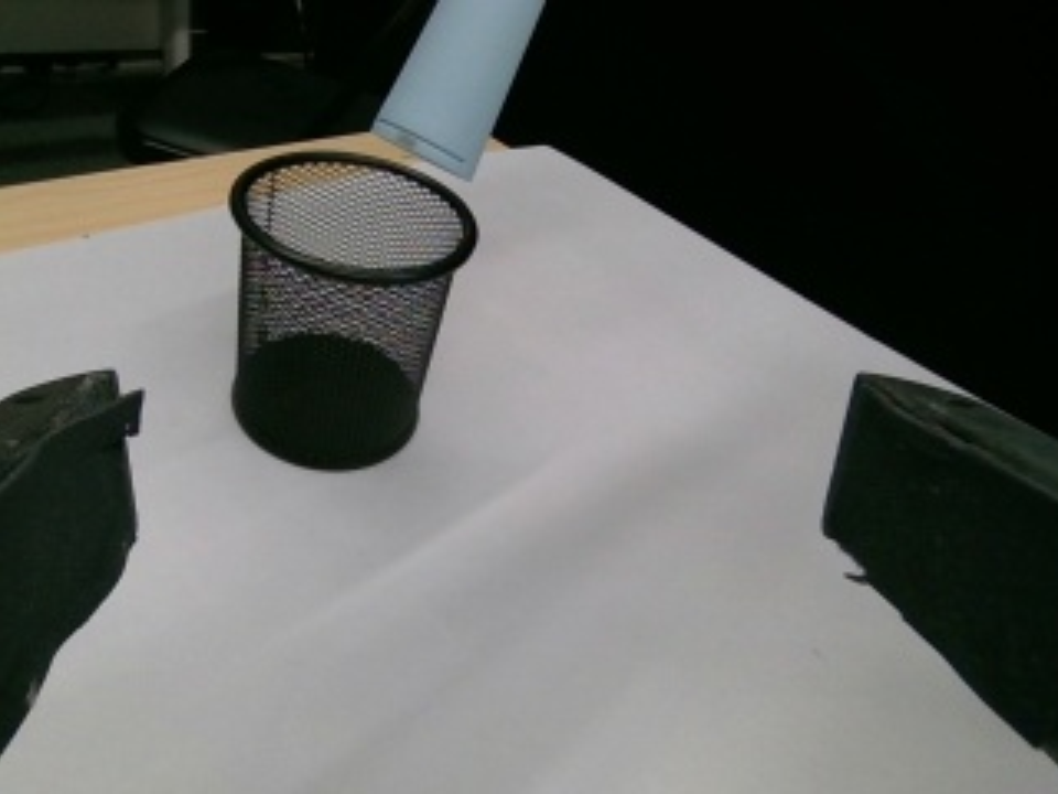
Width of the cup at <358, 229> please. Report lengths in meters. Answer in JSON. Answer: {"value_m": 0.075}
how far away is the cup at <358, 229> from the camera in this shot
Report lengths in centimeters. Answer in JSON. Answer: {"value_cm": 31.2}
